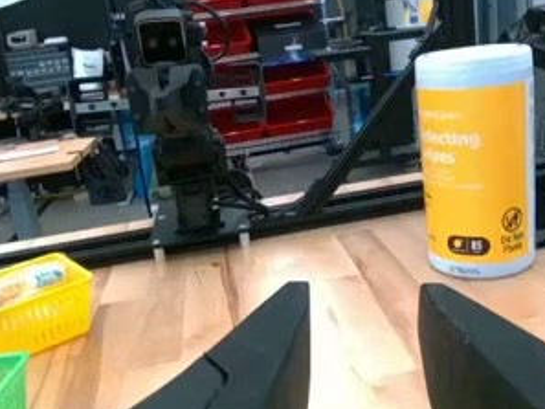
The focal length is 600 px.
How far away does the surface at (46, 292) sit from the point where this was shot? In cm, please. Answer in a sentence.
The camera is separated from the surface at (46, 292) by 55.3 centimetres.

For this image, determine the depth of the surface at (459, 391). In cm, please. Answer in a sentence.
The surface at (459, 391) sits 8.2 centimetres from the camera.

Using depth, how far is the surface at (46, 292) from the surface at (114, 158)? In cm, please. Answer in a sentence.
The distance separating the surface at (46, 292) and the surface at (114, 158) is roughly 190.1 centimetres.

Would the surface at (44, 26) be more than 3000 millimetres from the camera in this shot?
yes

